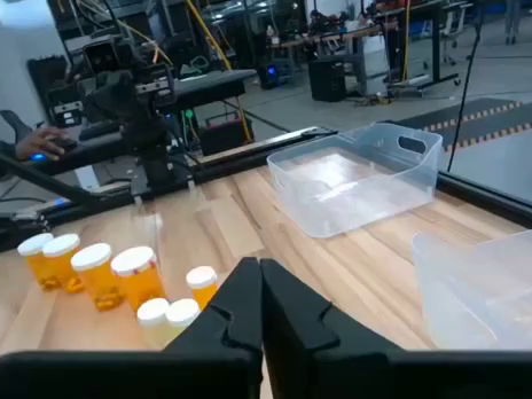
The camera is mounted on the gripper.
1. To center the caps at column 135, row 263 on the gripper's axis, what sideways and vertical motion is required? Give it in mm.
Left by 103 mm, down by 126 mm.
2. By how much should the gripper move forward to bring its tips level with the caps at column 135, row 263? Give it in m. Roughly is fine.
Approximately 0.23 m.
